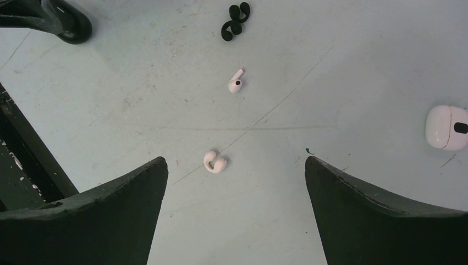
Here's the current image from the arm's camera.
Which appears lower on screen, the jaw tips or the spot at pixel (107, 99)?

The jaw tips.

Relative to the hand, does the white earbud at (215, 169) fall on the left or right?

Left.

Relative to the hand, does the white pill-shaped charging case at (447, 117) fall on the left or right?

Right.

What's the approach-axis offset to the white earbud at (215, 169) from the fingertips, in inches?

2.5 inches.

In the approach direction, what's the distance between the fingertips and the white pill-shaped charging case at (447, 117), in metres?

0.110 metres.

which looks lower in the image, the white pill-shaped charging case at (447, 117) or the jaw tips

The jaw tips.

